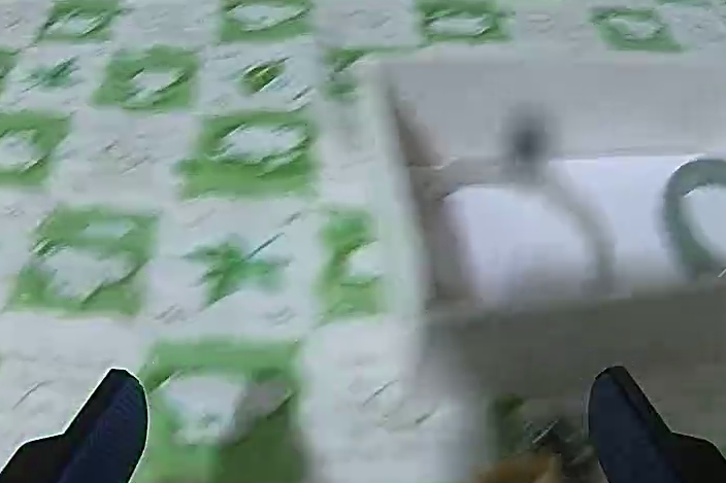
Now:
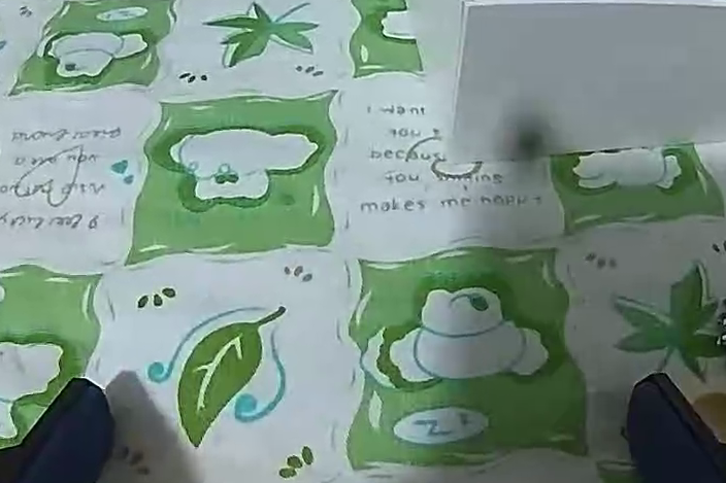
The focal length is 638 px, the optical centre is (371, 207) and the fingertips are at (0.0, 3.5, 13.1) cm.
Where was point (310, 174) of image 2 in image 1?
[281, 422]
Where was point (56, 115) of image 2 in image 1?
[49, 340]
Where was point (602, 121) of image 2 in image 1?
[539, 378]
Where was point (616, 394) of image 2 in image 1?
out of view
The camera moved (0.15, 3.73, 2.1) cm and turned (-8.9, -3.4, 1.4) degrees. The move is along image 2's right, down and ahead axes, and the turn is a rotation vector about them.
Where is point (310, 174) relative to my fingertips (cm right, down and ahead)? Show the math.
Same point in image 1: (281, 422)
Lens distortion: small
Corrected for the turn = (281, 422) rotated by (8.9, 3.4, -1.4) degrees = (326, 317)
Parallax in y = 317 - 174 = 143 px
Pixels from centre = 317 - 207 = 110 px
Depth = (focal length * move down - pixels from centre * move ahead) / parallax = (638 * 3.73 - 110 * 2.1) / 143 = (2379.74 - 231) / 143 = 2148.74 / 143 = 15.0 cm
Right of the camera = (x - centre x) * depth / focal length = (310 - 371) * 15.0 / 638 = -1.4 cm
Down from the camera = (y - centre y) * depth / focal length = (174 - 207) * 15.0 / 638 = -0.8 cm
Offset = (right, down, depth) - fingertips = (-1.4, -0.8, 15.0) - (0.0, 3.5, 13.1) = (-1.4, -4.3, 1.9) cm
Between the fingers? no
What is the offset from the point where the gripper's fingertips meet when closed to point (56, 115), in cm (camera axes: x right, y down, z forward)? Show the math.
Same point in image 1: (49, 340)
Lens distortion: too large to triangulate
Depth by eye: about 15.2 cm
Right of the camera: about -8.3 cm
Down from the camera: about -2.4 cm
Offset = (right, down, depth) - fingertips = (-8.3, -2.4, 15.2) - (0.0, 3.5, 13.1) = (-8.3, -5.9, 2.1) cm
Between the fingers? no
